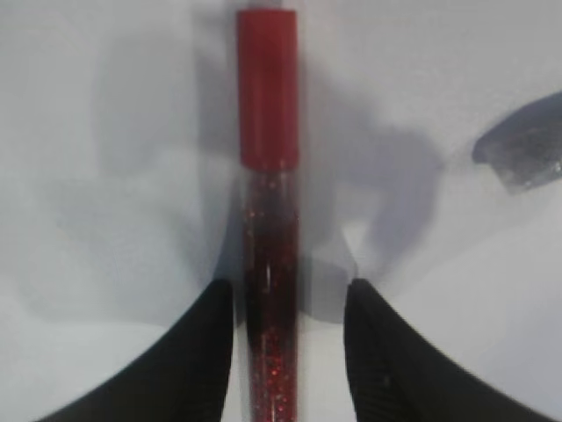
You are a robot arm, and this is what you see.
**Question:** Along the viewing direction, how far away is the red glue stick located at (268, 220)?
**Answer:** 0.106 m

**Question:** How far does the camera sit from pixel (25, 212)?
**Answer:** 0.106 m

**Question:** So how far away from us is pixel (85, 68) in this picture?
**Answer:** 0.095 m

**Question:** How far from pixel (85, 68) is the red glue stick located at (268, 220)?
**Answer:** 0.053 m

**Question:** Need depth of pixel (83, 30) from the camera.
**Answer:** 0.093 m

**Question:** please estimate depth for pixel (73, 47)
**Answer:** 0.094 m

**Question:** Which is more close to camera, pixel (259, 319) or pixel (535, 389)?
**Answer:** pixel (259, 319)

**Question:** From this vantage point, how far off is pixel (175, 262)?
**Answer:** 0.115 m

